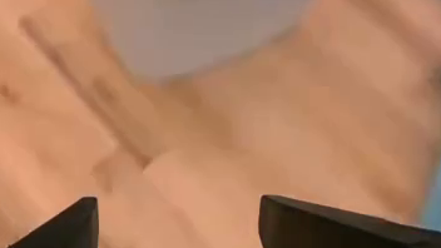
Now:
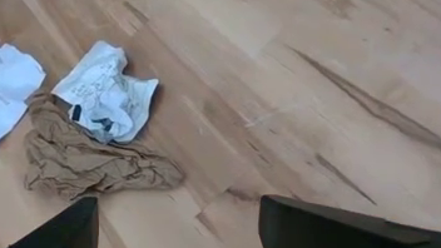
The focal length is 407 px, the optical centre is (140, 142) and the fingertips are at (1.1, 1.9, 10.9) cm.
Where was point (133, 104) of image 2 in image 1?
out of view
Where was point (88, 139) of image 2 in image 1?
out of view
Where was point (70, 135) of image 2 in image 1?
out of view
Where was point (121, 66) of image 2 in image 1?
out of view
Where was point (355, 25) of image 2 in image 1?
[115, 203]
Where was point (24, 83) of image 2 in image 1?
out of view
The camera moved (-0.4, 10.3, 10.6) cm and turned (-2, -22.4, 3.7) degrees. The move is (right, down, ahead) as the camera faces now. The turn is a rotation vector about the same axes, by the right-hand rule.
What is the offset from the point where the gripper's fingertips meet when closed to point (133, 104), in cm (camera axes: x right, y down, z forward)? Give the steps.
Match in image 1: out of view, so can't triangulate
Estimated depth ~ 26.0 cm
Right of the camera = (x - centre x) * depth / focal length = (133 - 140) * 26.0 / 407 = -0.4 cm
Down from the camera = (y - centre y) * depth / focal length = (104 - 142) * 26.0 / 407 = -2.4 cm
Offset = (right, down, depth) - fingertips = (-0.4, -2.4, 26.0) - (1.1, 1.9, 10.9) = (-1.5, -4.3, 15.1) cm
Between the fingers? no
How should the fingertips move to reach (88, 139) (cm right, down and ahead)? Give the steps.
Match in image 1: out of view, so can't triangulate
Estimated depth ~ 26.2 cm
Right of the camera = (x - centre x) * depth / focal length = (88 - 140) * 26.2 / 407 = -3.3 cm
Down from the camera = (y - centre y) * depth / focal length = (139 - 142) * 26.2 / 407 = -0.2 cm
Offset = (right, down, depth) - fingertips = (-3.3, -0.2, 26.2) - (1.1, 1.9, 10.9) = (-4.4, -2.1, 15.3) cm
Between the fingers? no
